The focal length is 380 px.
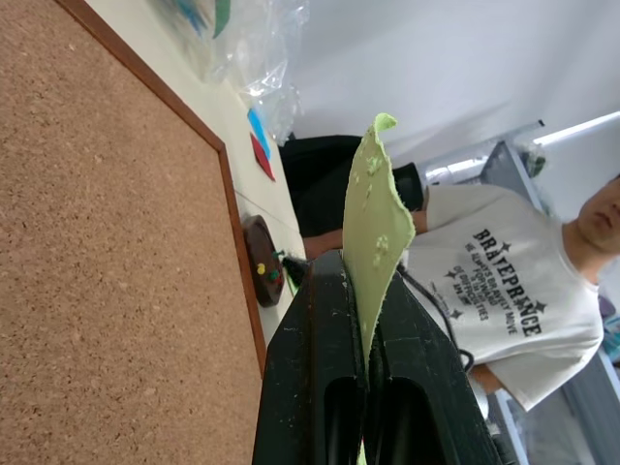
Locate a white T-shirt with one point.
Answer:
(503, 299)

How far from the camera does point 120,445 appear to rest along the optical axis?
5.96 inches

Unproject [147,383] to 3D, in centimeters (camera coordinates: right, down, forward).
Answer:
(-7.6, 7.0, 17.7)

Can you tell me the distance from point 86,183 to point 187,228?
0.292ft

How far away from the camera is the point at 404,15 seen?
35.78 inches

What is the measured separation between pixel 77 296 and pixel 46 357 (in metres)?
0.027

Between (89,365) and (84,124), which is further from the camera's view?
(84,124)

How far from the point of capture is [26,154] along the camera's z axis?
0.486 feet

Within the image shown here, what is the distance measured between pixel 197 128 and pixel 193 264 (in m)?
0.137

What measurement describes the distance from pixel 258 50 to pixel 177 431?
1.342ft

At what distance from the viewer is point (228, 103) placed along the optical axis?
1.508 ft

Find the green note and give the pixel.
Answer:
(374,203)

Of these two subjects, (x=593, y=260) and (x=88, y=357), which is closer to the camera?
(x=88, y=357)

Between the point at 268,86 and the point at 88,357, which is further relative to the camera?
the point at 268,86

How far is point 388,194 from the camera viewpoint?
0.066 m

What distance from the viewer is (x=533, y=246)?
0.858m

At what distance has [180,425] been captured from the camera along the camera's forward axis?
19.1 cm

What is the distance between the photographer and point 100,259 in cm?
17.0

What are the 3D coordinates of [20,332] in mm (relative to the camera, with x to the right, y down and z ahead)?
(-96, 33, 126)
